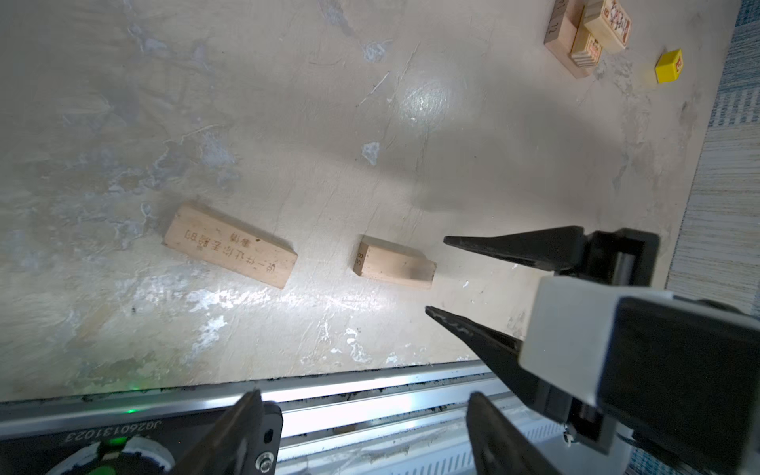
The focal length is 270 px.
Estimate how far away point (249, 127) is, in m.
0.174
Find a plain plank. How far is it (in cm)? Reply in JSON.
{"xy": [393, 263], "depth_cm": 22.2}
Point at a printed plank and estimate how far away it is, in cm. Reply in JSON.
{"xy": [230, 246], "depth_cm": 16.5}
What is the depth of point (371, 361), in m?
0.244
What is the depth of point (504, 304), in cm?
32.1
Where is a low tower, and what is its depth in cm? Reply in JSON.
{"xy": [556, 38], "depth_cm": 27.6}
